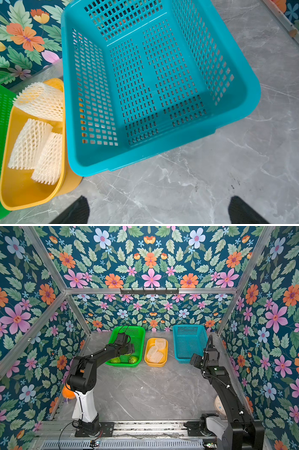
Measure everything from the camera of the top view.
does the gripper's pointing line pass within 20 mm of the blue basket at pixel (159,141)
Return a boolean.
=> true
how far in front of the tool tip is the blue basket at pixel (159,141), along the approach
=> 83 mm
